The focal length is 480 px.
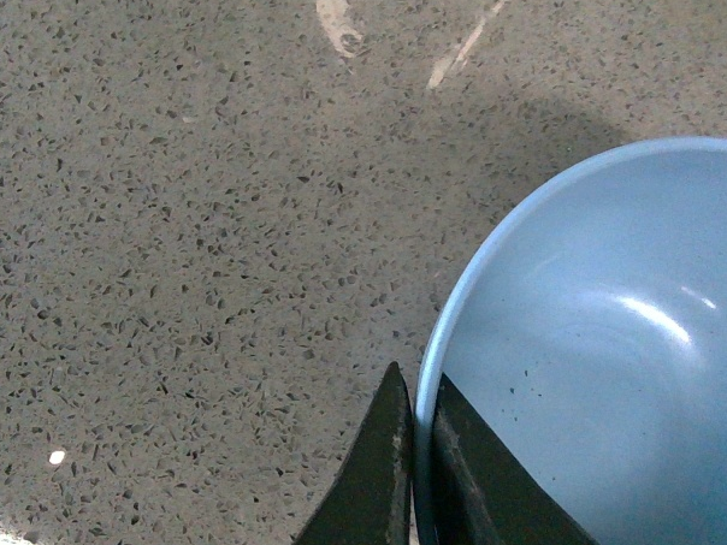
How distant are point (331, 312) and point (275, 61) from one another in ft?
0.271

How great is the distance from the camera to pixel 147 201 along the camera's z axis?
139 mm

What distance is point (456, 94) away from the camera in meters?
0.163

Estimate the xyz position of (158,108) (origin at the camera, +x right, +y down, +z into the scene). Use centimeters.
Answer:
(-6.2, -5.0, 14.6)

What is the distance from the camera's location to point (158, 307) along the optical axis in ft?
0.438

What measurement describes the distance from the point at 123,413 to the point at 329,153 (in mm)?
95

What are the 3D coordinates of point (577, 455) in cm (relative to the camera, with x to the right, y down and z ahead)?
(5.9, 5.1, 13.1)

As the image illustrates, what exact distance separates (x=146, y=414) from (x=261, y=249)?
5.5cm

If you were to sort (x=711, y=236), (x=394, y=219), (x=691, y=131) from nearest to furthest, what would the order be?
(x=711, y=236), (x=394, y=219), (x=691, y=131)

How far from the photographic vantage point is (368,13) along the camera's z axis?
164 millimetres

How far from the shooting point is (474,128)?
6.34 inches

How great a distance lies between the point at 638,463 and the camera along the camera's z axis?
0.132 m

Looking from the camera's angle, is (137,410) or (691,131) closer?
(137,410)

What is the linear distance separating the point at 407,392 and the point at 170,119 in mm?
111

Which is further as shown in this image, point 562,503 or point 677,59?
point 677,59

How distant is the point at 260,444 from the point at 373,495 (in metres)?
0.074

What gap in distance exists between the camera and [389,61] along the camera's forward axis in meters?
0.161

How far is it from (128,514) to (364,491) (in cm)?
9.0

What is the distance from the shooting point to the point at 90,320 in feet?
0.427

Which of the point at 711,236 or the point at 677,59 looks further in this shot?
the point at 677,59

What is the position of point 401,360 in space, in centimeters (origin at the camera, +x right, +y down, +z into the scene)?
(1.1, 2.6, 14.1)

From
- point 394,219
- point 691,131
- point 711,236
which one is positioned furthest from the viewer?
point 691,131

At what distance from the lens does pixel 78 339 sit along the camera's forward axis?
12.9 cm
